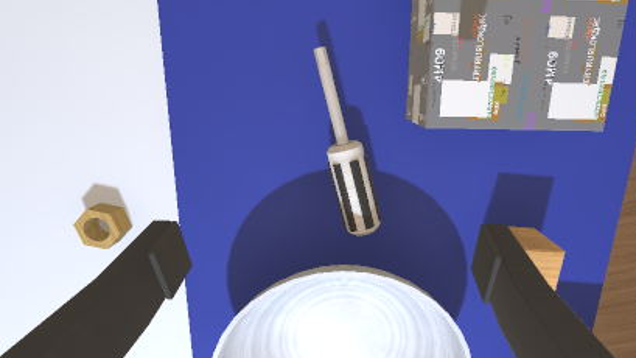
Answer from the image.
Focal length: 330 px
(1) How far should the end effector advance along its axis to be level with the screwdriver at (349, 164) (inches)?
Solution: 3.8 in.
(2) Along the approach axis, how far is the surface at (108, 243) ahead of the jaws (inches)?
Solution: 3.4 in.
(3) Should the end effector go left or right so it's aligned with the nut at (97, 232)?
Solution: Left.
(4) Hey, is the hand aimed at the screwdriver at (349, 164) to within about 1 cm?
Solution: No.
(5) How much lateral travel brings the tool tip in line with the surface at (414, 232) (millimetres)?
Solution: 47 mm right.
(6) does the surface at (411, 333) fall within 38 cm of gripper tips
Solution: Yes.
